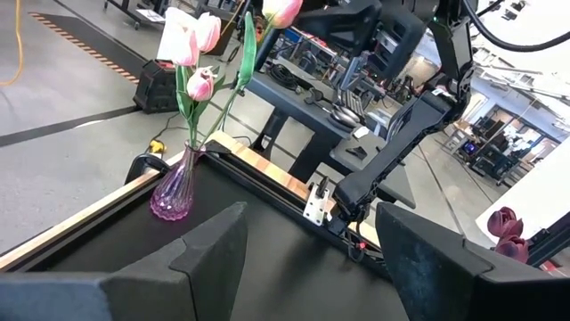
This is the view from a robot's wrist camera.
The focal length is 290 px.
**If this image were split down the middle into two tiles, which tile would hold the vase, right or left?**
Left.

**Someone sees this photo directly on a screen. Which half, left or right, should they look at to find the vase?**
Left.

